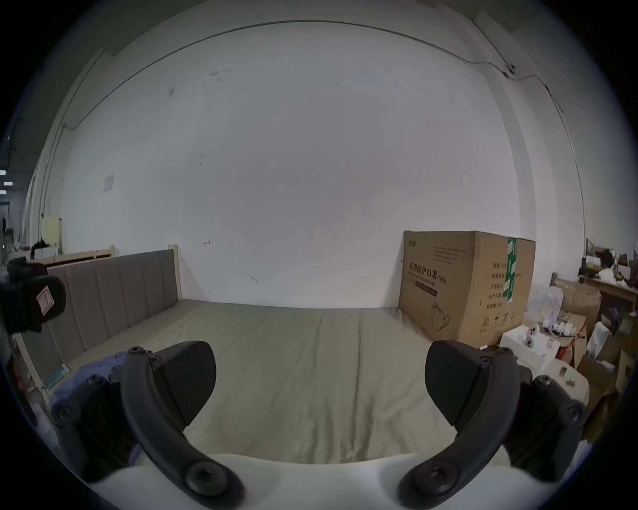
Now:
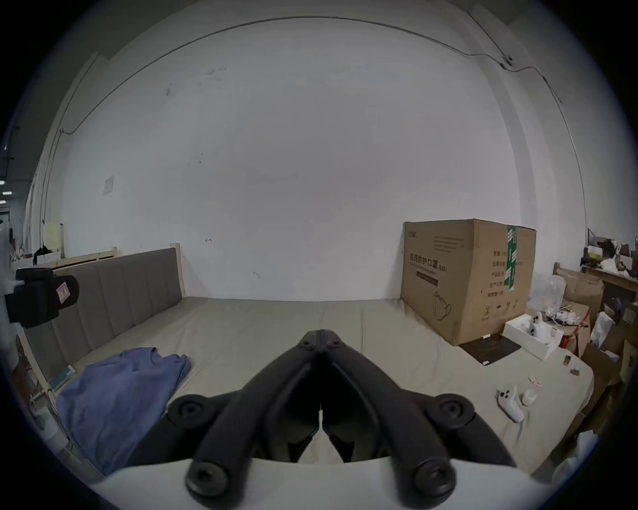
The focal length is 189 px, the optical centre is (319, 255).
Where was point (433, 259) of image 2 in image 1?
[432, 269]
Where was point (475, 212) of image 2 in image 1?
[475, 223]
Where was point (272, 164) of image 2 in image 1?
[274, 169]
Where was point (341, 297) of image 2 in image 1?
[338, 305]
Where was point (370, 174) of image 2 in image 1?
[372, 182]
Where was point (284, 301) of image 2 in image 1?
[282, 307]
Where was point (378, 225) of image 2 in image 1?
[378, 234]
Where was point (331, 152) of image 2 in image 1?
[333, 159]
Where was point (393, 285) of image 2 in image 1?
[392, 294]
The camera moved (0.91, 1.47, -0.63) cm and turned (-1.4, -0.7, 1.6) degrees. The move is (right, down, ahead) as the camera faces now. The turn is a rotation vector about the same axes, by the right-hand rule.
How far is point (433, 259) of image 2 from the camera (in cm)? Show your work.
Same point in image 1: (432, 269)
Lens distortion: too large to triangulate
Depth ≈ 79.1 cm
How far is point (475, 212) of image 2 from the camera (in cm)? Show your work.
Same point in image 1: (475, 223)
Lens distortion: too large to triangulate
Depth ≈ 104.8 cm
